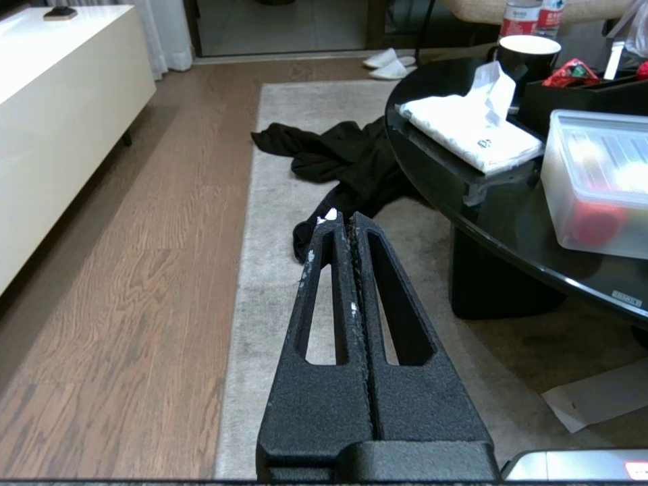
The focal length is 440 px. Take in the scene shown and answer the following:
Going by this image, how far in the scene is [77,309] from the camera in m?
0.927

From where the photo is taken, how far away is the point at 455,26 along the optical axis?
2.154 metres

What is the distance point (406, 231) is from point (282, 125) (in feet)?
2.107

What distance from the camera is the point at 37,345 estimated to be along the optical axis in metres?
0.862

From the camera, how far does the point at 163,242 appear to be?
1093 mm

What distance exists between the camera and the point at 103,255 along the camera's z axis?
1056 mm

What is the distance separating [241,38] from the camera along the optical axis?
241.0 centimetres

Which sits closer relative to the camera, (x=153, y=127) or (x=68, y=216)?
(x=68, y=216)

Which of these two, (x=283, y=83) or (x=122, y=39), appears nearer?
(x=122, y=39)

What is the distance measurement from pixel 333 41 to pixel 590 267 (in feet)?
7.380

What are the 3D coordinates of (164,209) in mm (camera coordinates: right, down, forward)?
(-444, -95, 1205)

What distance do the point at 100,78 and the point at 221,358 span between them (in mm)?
848

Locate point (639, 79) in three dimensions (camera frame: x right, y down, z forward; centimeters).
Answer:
(42.2, -21.8, 58.3)

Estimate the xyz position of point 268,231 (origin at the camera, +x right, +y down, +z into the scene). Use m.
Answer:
(-0.141, -0.030, 1.123)

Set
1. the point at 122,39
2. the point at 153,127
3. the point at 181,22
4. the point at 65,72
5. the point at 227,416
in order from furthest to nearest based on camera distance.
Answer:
the point at 181,22 → the point at 153,127 → the point at 122,39 → the point at 65,72 → the point at 227,416

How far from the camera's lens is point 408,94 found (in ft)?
2.403

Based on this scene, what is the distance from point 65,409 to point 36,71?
0.694 meters

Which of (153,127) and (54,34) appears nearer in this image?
(54,34)

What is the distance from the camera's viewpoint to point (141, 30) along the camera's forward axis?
1.402m

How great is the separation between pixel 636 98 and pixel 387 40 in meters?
1.964

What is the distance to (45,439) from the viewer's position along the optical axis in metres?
0.721

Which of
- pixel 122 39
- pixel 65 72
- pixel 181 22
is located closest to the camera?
pixel 65 72

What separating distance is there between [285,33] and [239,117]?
40.79 inches
